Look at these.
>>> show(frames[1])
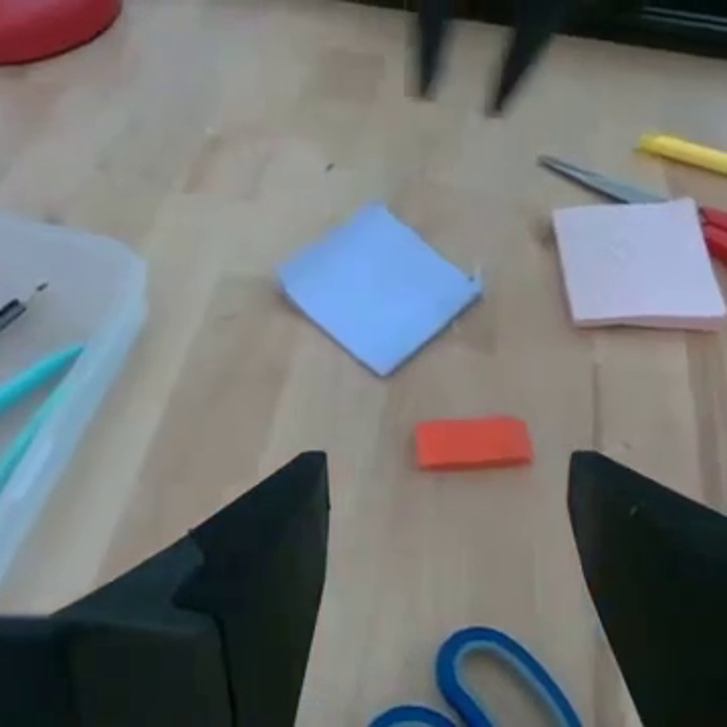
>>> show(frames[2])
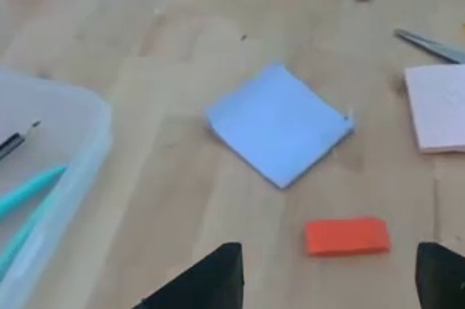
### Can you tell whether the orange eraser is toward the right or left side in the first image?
Right

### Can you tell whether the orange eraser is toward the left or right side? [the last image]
Right

